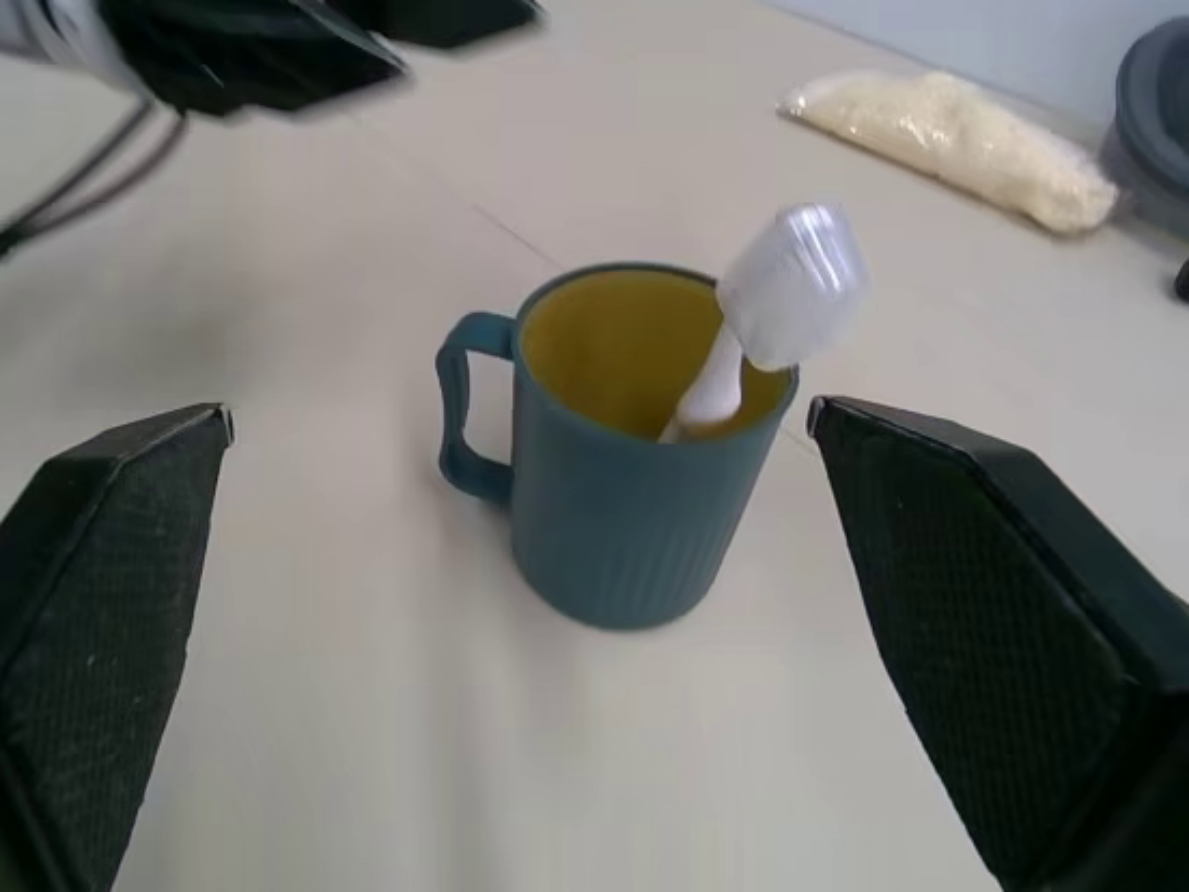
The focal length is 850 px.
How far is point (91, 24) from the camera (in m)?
0.239
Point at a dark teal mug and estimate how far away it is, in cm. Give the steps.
Pixel: (625, 516)
Opposite edges: (516, 319), (727, 547)
Apparent span = √((727 - 516)² + (547 - 319)²) = 311 px
Actual span ≈ 9.3 cm
Depth = focal length × actual span / apparent span = 850 × 9.3 / 311 = 25.4 cm
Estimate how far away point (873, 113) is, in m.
0.531
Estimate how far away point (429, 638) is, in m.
0.271
